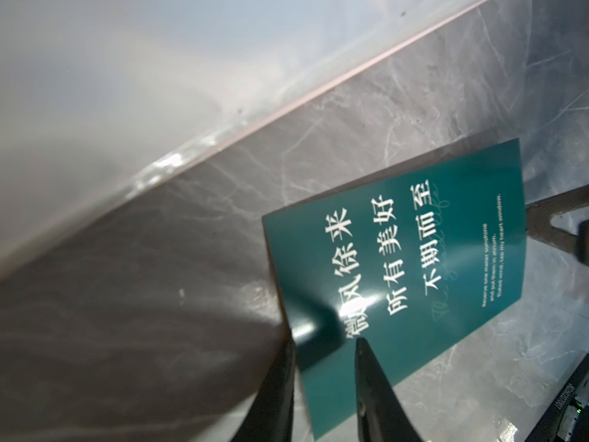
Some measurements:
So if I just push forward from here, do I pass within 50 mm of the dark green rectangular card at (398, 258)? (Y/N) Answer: Y.
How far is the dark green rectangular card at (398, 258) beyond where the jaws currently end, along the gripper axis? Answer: 0.028 m or so.
